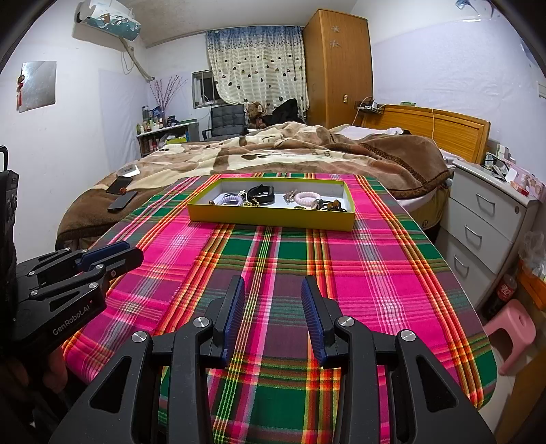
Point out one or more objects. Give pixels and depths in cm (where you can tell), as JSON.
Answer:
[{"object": "plaid cloth", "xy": [375, 273], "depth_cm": 23.0}, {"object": "pink stool", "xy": [512, 335]}, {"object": "shallow yellow tray", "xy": [269, 218], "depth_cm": 32.8}, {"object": "pink coil bracelet", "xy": [306, 197]}, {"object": "white nightstand", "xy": [484, 218]}, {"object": "black band", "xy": [260, 193]}]

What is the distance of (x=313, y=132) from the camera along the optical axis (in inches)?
54.34

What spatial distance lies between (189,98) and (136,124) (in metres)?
0.803

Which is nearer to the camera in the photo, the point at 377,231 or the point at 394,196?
the point at 377,231

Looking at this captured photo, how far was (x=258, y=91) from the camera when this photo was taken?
2.345 meters

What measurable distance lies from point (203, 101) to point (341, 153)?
91.47 inches

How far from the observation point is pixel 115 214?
22.55 inches

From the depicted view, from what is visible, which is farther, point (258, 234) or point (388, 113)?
point (388, 113)

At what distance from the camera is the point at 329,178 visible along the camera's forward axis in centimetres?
53.8

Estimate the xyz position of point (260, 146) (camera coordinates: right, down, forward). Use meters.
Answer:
(-0.069, -0.514, 1.240)

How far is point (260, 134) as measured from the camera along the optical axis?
1.497 meters

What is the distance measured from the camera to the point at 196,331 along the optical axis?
7.1cm

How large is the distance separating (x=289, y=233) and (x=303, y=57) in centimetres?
288.4

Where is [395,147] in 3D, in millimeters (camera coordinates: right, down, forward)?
(616, -408, 853)

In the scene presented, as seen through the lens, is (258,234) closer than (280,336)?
No

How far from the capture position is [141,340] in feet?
0.199

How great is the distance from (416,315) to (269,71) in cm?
299.2

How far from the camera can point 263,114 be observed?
2397 millimetres
